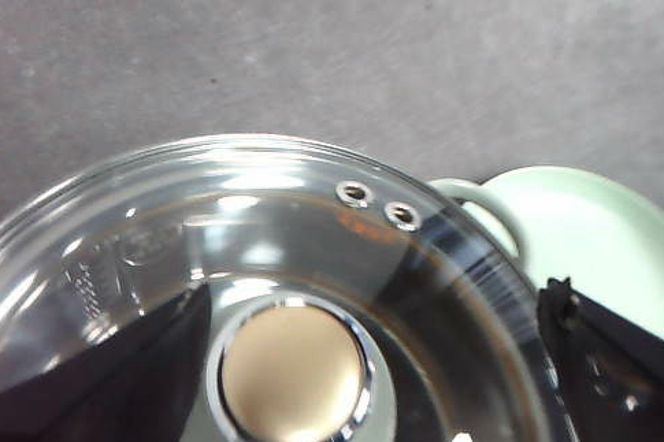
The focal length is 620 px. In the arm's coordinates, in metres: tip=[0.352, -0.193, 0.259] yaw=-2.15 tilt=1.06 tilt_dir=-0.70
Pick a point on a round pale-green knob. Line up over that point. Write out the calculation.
Round pale-green knob: at (292, 378)
Going straight down, the gripper lands at: (338, 389)
Gap right in the image ≈ -0.013 m
Gap up in the image ≈ 0.002 m
Image right, in the arm's axes = (cos(yaw), sin(yaw)) = (cos(-2.15), sin(-2.15)) = (-0.547, -0.837)
Image up, in the arm's axes = (-sin(yaw), cos(yaw)) = (0.837, -0.547)
Move = gap right × image right + gap up × image up = -0.013 × (-0.547, -0.837) + 0.002 × (0.837, -0.547) = (0.009, 0.010) m
Goal = tip + move = (0.352, -0.193) + (0.009, 0.010) = (0.361, -0.183) m
Distance to move = √(0.009² + 0.010²) = 0.013 m
Lined up to begin with (within 0.02 m)? 0.013 < 0.02, so yes
